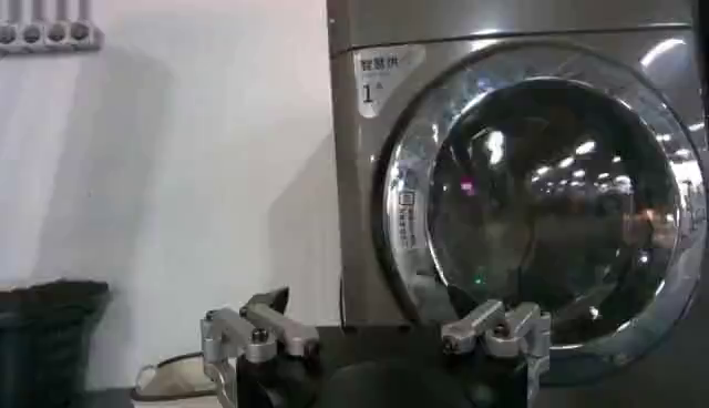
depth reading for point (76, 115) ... 141 centimeters
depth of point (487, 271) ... 64 centimeters
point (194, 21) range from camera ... 142 centimeters
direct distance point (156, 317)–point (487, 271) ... 126 centimeters
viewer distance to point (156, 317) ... 137 centimeters
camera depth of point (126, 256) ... 138 centimeters
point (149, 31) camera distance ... 142 centimeters
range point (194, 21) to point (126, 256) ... 95 centimeters
